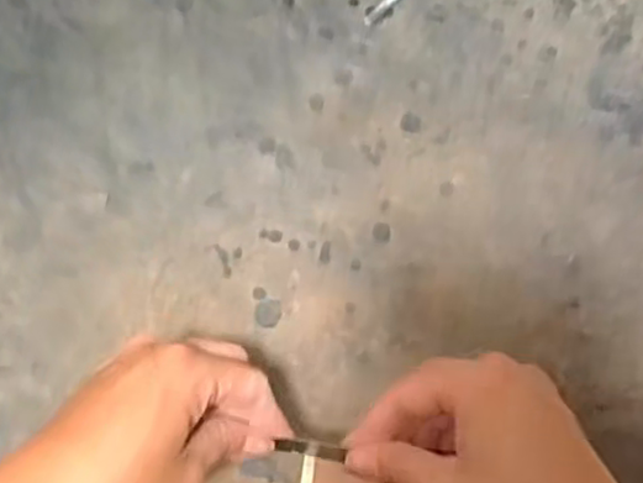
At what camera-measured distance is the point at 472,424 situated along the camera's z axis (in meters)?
0.348

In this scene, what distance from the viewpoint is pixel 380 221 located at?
0.524 meters

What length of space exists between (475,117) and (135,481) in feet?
1.056

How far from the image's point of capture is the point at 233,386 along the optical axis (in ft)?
1.214

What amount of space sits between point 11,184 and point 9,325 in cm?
9.0

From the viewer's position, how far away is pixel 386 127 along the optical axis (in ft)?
1.748

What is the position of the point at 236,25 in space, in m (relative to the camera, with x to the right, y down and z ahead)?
(-0.057, -0.141, 0.546)

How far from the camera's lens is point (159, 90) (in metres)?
0.536

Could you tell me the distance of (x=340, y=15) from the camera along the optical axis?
54.6cm

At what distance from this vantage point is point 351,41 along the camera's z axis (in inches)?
21.37

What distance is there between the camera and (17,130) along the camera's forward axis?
1.721ft

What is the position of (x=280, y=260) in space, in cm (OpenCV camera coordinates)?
(-2.6, 1.2, 51.8)

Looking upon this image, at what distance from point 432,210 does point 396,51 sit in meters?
0.107

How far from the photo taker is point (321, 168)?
52.9 cm

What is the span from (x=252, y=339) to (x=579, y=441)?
0.737 ft

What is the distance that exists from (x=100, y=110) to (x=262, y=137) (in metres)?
0.106

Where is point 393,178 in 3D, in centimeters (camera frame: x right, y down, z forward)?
(4.5, -3.9, 52.8)

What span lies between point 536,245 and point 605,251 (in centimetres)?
4.4
